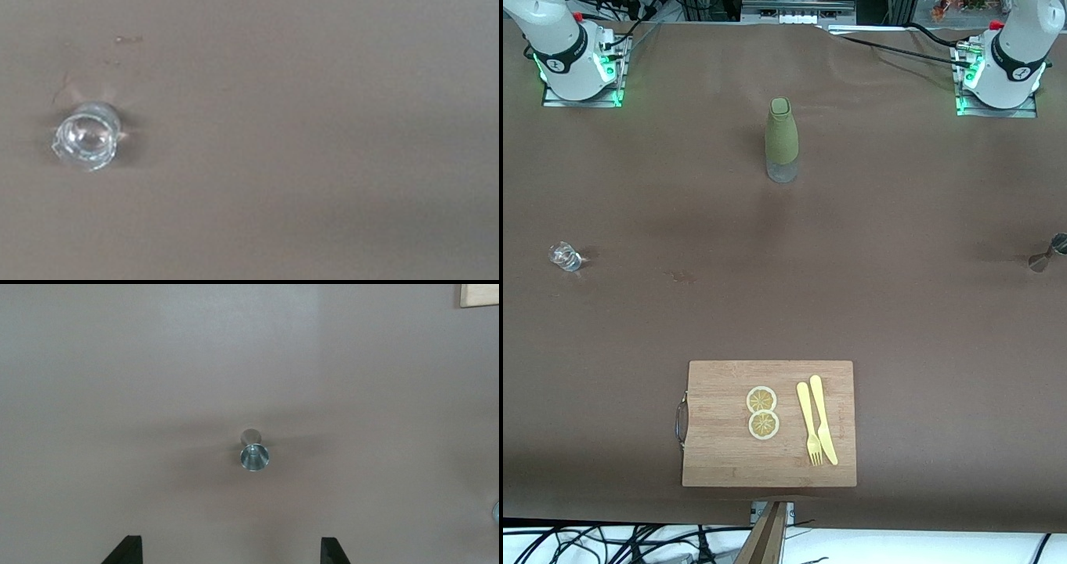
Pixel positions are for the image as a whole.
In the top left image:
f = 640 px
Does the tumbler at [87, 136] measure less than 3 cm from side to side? No
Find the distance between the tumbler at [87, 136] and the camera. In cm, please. 57.3 cm
